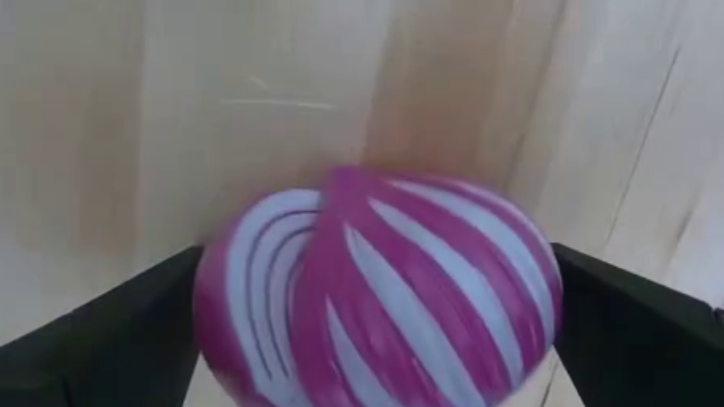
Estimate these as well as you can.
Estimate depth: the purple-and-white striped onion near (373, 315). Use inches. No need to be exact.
The camera's distance to the purple-and-white striped onion near (373, 315) comes out to 3 in.
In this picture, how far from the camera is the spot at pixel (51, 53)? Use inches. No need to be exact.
The camera sees the spot at pixel (51, 53) at a depth of 3 in.
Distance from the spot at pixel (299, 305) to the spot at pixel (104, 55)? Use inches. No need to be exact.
The 3D distance between the spot at pixel (104, 55) and the spot at pixel (299, 305) comes to 2 in.
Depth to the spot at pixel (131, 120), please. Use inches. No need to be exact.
From the viewpoint of this photo, the spot at pixel (131, 120) is 4 in away.
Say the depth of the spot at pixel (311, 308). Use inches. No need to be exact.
Looking through the camera, the spot at pixel (311, 308) is about 3 in away.
